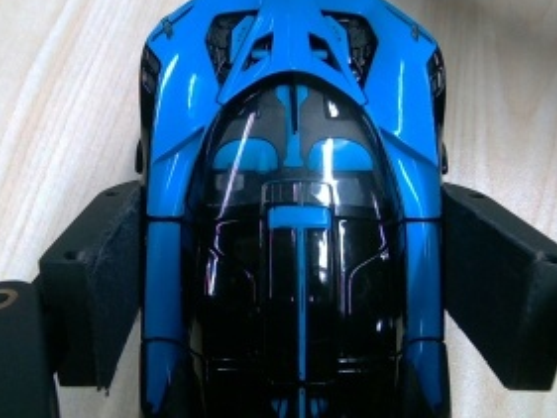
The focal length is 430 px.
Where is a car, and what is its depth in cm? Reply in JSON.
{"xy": [292, 165], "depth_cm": 7.7}
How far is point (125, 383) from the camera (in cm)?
10.7
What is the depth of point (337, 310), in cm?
7.1
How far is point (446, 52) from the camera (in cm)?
14.3
